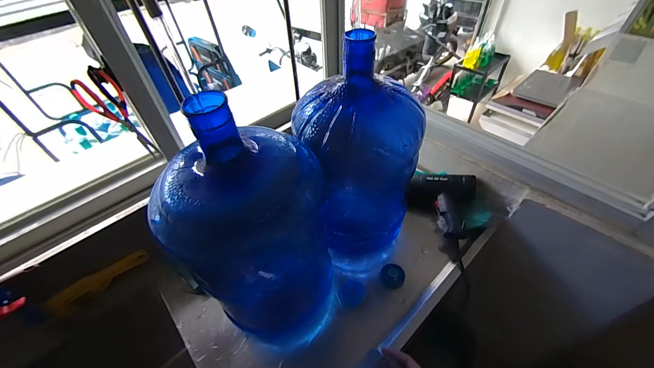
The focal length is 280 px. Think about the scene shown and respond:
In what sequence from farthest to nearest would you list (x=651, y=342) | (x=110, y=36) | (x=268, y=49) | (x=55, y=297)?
(x=268, y=49), (x=651, y=342), (x=55, y=297), (x=110, y=36)

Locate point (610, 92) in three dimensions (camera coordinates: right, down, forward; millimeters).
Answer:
(1026, -333, 1020)

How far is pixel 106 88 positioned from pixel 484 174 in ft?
2.92

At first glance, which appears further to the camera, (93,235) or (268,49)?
(268,49)

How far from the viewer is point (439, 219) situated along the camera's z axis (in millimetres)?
757

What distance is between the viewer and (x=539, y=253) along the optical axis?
74.3cm

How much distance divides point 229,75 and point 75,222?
5.557 feet

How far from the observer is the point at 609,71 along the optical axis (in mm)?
1009

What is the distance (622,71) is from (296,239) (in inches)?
49.81

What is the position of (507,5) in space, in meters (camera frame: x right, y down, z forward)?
(1.241, -1.224, 1.936)

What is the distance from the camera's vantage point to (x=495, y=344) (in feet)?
3.08

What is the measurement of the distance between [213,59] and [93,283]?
1816 millimetres

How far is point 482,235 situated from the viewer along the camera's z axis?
0.72 metres

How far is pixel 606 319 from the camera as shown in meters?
0.70

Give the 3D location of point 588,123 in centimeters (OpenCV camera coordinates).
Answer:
(86.0, -20.0, 92.6)

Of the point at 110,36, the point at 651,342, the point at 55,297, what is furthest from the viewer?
the point at 651,342

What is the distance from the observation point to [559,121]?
0.95 metres

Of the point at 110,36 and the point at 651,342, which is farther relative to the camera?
the point at 651,342

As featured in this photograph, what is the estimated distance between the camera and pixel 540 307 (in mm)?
818

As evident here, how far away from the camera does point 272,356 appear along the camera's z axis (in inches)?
22.79

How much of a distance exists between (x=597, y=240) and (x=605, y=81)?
0.78 meters

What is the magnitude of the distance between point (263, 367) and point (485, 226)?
2.031ft

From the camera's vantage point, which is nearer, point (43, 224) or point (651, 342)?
point (43, 224)
